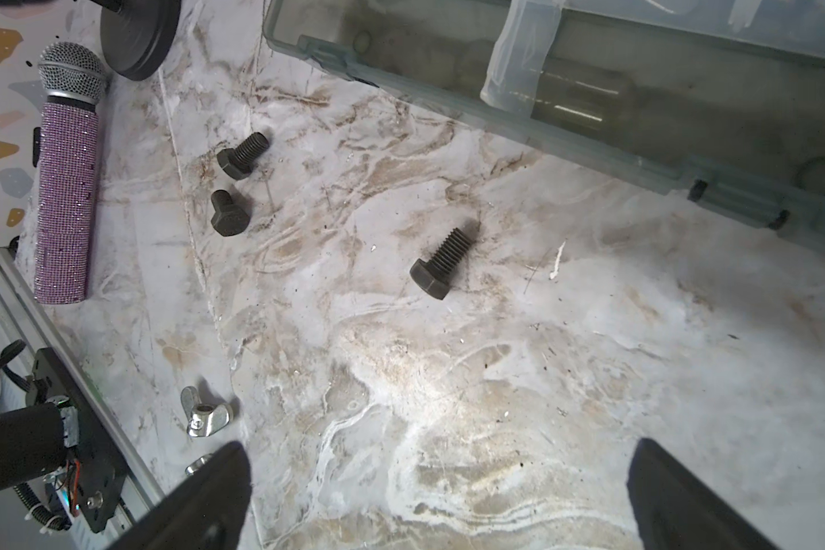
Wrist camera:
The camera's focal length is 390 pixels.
How much left-right adjustment before the fingers are lined up with the black screw at (x=431, y=273)? Tell me briefly.

0.6 cm to the left.

If the gripper moves 20 cm in the direction it points, is it still short of the black screw at (x=431, y=273), or not? Write 1 for yes and 0 for no.

0

